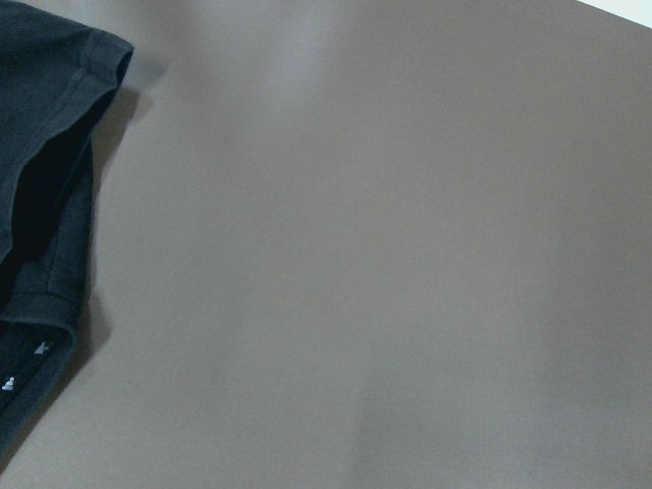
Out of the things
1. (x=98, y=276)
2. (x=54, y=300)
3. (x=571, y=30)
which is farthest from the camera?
(x=571, y=30)

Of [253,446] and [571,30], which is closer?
[253,446]

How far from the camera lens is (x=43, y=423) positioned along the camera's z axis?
0.236m

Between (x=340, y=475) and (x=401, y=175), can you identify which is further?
(x=401, y=175)

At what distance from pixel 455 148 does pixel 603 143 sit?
0.386ft

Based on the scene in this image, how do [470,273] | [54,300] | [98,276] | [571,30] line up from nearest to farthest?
[54,300] < [98,276] < [470,273] < [571,30]

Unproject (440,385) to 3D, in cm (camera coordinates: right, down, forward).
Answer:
(6.6, 8.3, 27.3)

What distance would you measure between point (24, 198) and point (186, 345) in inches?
4.57

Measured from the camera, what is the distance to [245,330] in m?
0.264

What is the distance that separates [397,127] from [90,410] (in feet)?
0.820

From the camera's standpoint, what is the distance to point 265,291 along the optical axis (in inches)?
10.76

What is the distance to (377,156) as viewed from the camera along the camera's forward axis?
0.313 meters

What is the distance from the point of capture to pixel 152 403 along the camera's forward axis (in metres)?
0.246

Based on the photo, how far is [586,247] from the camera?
0.318 metres

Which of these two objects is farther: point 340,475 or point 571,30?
point 571,30

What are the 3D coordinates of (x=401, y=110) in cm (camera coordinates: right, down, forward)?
(5.2, -9.2, 32.7)

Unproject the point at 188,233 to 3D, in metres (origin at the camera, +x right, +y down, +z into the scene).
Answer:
(-0.081, -0.005, 0.276)

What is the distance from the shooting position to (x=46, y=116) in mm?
262

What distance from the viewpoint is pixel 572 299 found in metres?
0.304

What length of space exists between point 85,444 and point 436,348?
0.195 meters

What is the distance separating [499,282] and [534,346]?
4.4 cm

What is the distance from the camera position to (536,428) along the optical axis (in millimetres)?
274
